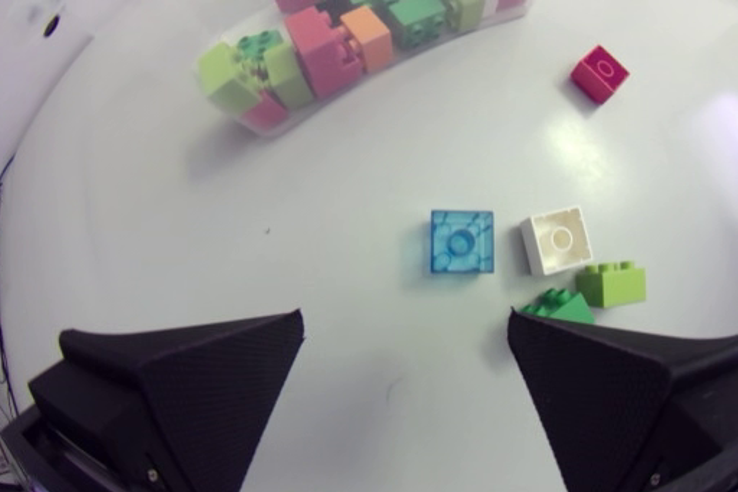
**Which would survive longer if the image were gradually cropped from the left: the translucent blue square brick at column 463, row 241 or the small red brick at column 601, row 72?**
The small red brick

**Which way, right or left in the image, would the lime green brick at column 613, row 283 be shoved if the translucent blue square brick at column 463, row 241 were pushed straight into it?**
Right

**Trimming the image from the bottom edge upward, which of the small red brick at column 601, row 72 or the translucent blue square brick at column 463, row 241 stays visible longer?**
The small red brick

